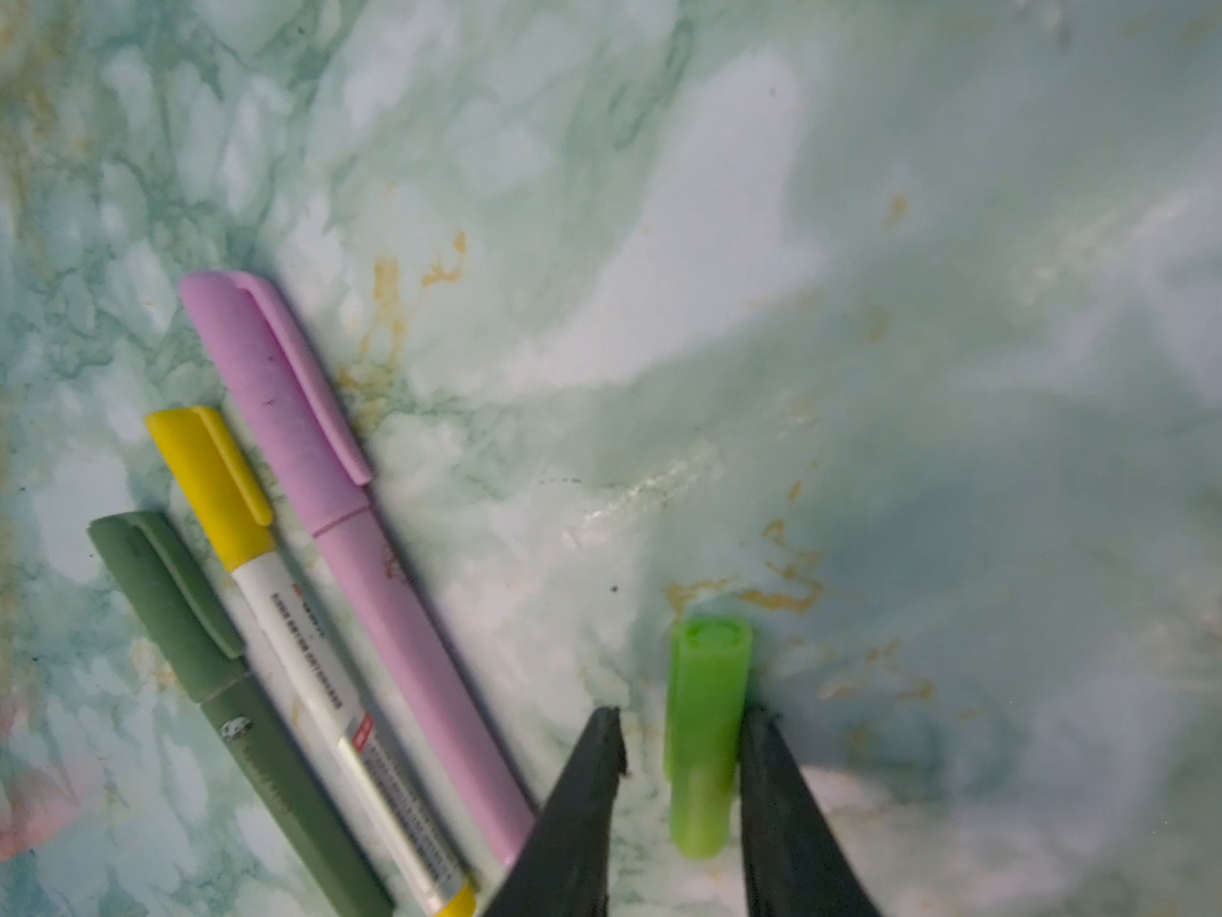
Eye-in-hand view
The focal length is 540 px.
Relative to the yellow cap near (190, 434), does the lime green pen cap near (709, 670) belong to the foreground or the background of the shot?
a) the foreground
b) the background
a
Looking from the camera, on which side of the lime green pen cap near (709, 670) would you find the dark green pen near (142, 549), right or left?
a) right
b) left
b
Dragging both straight at the camera, does the dark green pen near (142, 549) reach it after the lime green pen cap near (709, 670)?
a) no
b) yes
b
If the photo were rotated 180 degrees, which side of the dark green pen near (142, 549) would the lime green pen cap near (709, 670) be on, right or left?
a) right
b) left
b
